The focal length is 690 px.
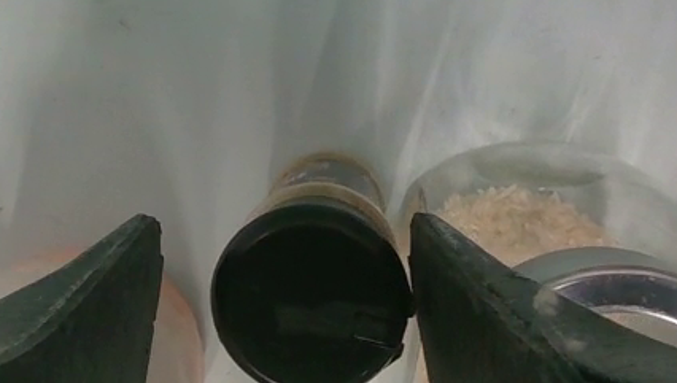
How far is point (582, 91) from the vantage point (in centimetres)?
23.6

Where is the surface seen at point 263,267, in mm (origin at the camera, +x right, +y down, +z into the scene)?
(-15, 15, 137)

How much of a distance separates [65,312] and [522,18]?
7.43 inches

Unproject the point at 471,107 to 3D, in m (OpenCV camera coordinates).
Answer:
(0.045, -0.029, 0.237)

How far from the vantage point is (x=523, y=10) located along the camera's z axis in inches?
9.11

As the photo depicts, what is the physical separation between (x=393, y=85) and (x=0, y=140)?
0.464ft

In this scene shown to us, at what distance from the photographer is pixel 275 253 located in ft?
0.449

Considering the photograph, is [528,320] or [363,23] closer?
[528,320]

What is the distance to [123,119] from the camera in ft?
0.774

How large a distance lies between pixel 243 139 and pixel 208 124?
0.013 m

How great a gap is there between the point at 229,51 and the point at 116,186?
2.48 inches

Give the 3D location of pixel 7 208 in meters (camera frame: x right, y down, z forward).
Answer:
(-0.121, 0.006, 0.241)

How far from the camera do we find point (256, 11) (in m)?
0.230

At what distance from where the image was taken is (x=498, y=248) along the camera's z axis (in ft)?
0.801

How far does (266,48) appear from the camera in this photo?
232mm

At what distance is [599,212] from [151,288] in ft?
0.550

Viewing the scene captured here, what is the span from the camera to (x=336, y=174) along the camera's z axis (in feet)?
0.673

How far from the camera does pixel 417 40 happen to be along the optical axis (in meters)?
0.233

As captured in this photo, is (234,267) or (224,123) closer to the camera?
(234,267)

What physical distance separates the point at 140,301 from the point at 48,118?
138mm

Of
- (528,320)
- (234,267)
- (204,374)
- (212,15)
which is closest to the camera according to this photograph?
(528,320)

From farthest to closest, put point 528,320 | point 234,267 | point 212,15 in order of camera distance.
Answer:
point 212,15, point 234,267, point 528,320
